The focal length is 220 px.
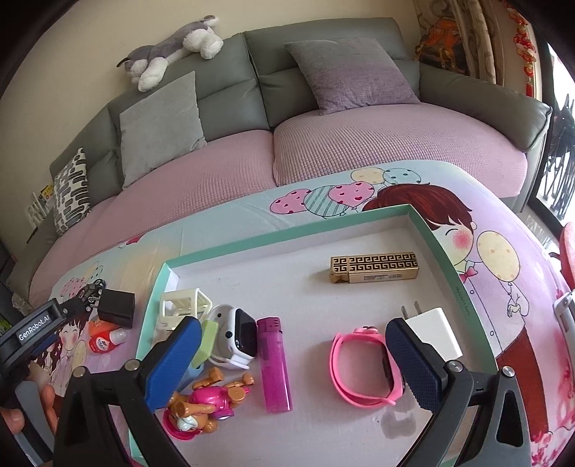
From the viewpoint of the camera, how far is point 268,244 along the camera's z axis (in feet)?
0.758

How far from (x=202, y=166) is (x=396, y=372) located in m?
0.617

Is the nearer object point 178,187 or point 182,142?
point 178,187

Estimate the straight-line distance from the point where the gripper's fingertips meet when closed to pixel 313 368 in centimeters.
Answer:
5.9

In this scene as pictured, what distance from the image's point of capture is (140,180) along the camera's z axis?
66.5 cm

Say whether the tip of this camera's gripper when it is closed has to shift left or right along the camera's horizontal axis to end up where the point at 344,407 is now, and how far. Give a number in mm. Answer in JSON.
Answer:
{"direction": "right", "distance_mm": 36}

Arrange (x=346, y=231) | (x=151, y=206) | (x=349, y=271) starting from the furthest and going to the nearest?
(x=151, y=206) → (x=346, y=231) → (x=349, y=271)

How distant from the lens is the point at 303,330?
0.177 meters

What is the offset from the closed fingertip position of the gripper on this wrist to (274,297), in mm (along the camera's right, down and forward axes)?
(-17, 5, 76)

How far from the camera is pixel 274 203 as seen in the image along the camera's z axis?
12.29 inches

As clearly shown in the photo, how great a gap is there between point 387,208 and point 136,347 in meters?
0.329

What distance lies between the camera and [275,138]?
0.683 m

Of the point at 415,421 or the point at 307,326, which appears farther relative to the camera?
the point at 307,326

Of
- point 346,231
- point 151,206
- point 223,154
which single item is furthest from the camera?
point 223,154

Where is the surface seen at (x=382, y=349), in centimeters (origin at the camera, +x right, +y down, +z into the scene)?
(6.7, 7.0, 14.2)

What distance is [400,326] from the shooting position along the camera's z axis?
91mm

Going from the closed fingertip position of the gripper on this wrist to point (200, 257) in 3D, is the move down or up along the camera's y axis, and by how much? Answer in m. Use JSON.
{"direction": "up", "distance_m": 0.033}

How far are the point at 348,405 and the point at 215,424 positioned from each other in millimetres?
103

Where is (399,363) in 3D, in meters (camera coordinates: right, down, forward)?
(0.051, 0.052, 0.085)

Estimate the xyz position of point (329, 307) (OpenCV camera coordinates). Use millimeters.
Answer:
(32, 46, 185)

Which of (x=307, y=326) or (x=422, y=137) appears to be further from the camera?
(x=422, y=137)

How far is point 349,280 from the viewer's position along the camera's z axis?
19.2 centimetres

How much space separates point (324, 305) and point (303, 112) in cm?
80.3

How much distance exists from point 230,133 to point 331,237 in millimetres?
762

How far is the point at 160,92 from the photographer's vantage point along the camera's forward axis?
0.606 metres

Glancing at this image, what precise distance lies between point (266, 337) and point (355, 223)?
139 millimetres

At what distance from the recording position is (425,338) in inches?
4.74
